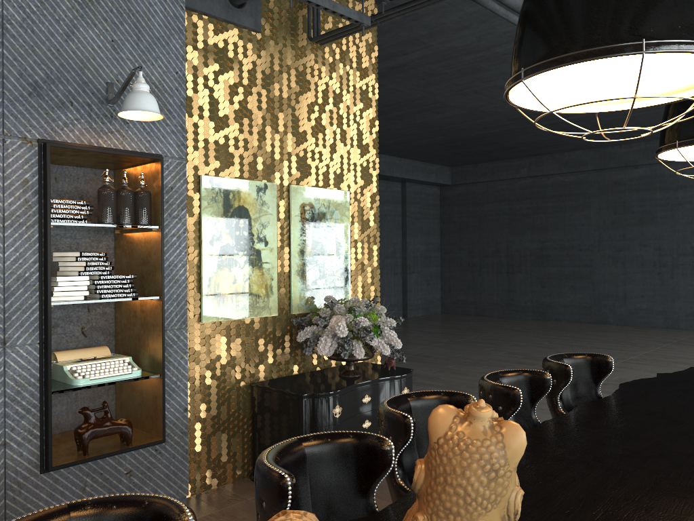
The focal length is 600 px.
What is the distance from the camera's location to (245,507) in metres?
4.10

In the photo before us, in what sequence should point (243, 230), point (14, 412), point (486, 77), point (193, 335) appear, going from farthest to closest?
point (486, 77) → point (243, 230) → point (193, 335) → point (14, 412)

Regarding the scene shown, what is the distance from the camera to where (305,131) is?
16.9 feet

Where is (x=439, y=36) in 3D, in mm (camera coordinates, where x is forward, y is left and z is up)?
(7213, -1110, 2607)

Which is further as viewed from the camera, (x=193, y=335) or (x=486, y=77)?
(x=486, y=77)

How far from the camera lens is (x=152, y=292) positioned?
388 cm

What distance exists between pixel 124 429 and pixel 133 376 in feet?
1.05

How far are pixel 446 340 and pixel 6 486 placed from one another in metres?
9.87

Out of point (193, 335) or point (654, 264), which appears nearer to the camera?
point (193, 335)

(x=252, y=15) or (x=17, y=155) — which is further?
(x=252, y=15)

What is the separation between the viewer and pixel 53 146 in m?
3.34

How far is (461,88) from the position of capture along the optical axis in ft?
30.9

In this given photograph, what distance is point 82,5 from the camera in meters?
3.51

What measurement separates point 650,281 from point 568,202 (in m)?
2.77

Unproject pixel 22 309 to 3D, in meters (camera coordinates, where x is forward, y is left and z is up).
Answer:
(3.26, 1.76, -0.30)

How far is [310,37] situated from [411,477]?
3.75 metres

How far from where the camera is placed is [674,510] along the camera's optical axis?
5.94 ft

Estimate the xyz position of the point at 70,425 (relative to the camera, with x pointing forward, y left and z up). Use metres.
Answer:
(4.01, 1.85, -1.14)

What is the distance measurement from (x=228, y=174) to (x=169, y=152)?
0.71m

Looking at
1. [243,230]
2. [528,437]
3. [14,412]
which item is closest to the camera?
[528,437]

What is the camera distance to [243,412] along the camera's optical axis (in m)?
4.64

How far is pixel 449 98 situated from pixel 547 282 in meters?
7.54

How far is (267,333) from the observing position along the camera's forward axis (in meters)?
4.83
